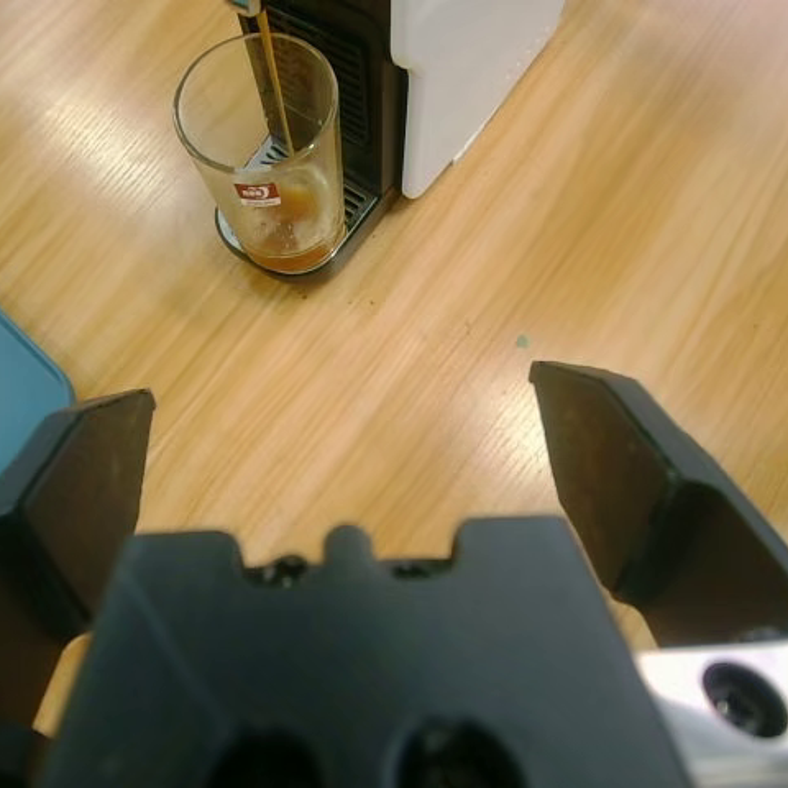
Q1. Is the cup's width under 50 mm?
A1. no

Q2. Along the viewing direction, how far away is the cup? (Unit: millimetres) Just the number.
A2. 299

